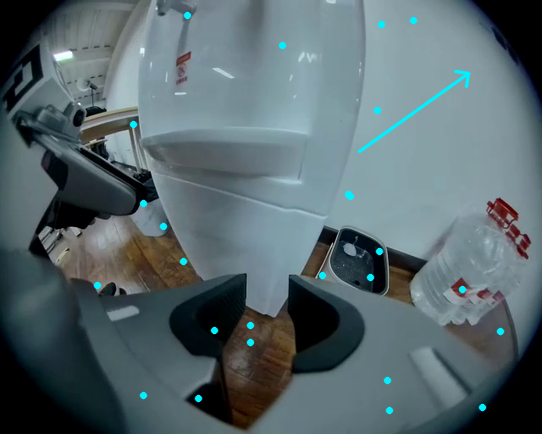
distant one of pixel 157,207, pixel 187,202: Pixel 157,207.
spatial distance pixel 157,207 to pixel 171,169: 0.52 m.
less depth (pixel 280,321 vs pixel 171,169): Pixel 171,169.
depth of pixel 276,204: 0.11 m.
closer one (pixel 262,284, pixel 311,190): Pixel 311,190.
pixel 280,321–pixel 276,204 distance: 0.36 m.
